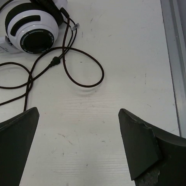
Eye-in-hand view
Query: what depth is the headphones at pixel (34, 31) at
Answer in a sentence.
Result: The camera sees the headphones at pixel (34, 31) at a depth of 26.7 cm.
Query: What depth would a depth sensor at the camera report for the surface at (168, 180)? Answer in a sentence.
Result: The distance from the camera to the surface at (168, 180) is 6.9 cm.
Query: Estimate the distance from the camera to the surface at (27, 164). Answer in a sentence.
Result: The camera sees the surface at (27, 164) at a depth of 28.8 cm.
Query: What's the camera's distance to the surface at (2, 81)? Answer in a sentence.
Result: The range from the camera to the surface at (2, 81) is 32.7 cm.
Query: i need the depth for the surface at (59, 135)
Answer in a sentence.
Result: The range from the camera to the surface at (59, 135) is 30.1 cm.
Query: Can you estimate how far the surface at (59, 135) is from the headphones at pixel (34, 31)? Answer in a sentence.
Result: The segment joining the headphones at pixel (34, 31) and the surface at (59, 135) has a length of 20.3 cm.
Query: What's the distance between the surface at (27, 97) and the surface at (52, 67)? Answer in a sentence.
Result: The segment joining the surface at (27, 97) and the surface at (52, 67) has a length of 8.6 cm.
